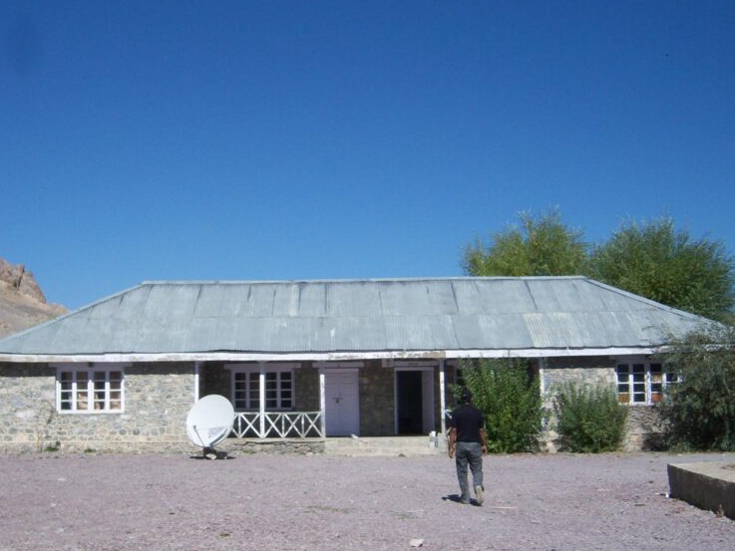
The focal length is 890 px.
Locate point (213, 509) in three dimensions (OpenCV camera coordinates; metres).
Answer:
(-2.02, 3.08, 11.48)

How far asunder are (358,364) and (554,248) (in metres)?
16.7

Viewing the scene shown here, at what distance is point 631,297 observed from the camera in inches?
975

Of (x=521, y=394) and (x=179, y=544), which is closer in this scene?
(x=179, y=544)

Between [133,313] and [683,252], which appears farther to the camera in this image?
[683,252]

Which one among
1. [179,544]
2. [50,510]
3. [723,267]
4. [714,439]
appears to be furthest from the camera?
[723,267]

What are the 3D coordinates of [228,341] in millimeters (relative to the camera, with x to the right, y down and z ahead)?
(-3523, 1673, 22353)

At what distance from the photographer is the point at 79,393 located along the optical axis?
71.0ft

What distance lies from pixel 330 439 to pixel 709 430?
894cm

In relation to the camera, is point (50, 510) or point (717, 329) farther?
point (717, 329)

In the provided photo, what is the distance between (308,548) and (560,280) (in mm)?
18477

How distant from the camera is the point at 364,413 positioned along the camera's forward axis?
23797mm

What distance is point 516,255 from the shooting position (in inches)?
1491

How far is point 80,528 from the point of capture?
1002cm

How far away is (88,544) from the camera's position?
9040mm

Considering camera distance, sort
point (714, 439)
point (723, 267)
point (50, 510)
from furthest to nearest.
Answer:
point (723, 267) > point (714, 439) > point (50, 510)

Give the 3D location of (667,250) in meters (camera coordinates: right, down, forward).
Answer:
(11.17, -0.91, 33.99)

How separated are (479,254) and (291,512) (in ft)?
98.0

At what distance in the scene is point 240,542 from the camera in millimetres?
9204

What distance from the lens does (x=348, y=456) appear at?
20.6 m

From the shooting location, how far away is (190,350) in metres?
21.7

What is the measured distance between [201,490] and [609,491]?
6.20 metres

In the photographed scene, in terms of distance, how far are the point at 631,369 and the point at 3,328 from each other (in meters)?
45.3
